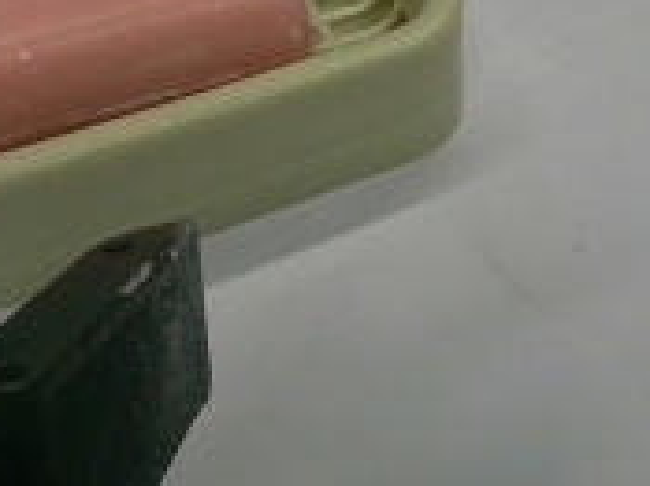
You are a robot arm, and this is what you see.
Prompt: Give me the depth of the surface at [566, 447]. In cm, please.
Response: 14.2 cm

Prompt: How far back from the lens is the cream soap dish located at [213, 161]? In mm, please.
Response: 158 mm

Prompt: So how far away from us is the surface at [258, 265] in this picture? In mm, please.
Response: 168 mm

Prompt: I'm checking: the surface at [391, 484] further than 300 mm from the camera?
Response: no

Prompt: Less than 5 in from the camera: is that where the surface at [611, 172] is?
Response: no

